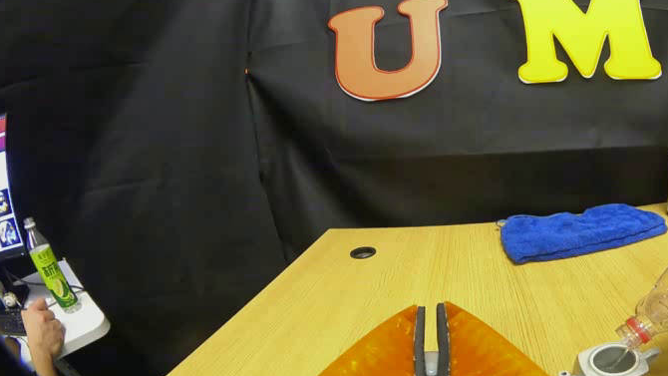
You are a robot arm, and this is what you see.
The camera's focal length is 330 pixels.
Locate a wooden table with one point. -> 416,281
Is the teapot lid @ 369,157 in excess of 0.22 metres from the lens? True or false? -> not in frame
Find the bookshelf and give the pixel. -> no bookshelf visible
Check if the point at 266,151 is closer to camera than the point at 565,333. True or false? -> false
camera to the blue towel @ 579,229 distance pls -> about 0.460 metres
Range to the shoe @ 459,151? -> not visible
Find the depth of the point at 534,1. -> about 0.486 metres
